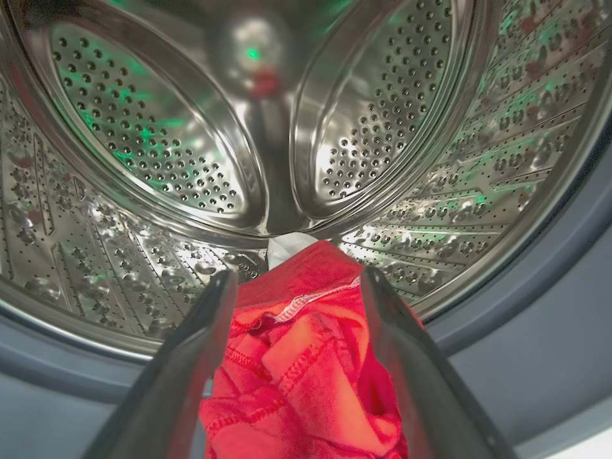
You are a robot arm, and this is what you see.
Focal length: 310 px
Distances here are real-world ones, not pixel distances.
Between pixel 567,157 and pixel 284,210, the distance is 35 centimeters.
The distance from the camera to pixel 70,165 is 35 centimeters.
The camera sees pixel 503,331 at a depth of 15 centimeters.
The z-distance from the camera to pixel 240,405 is 12 centimeters.
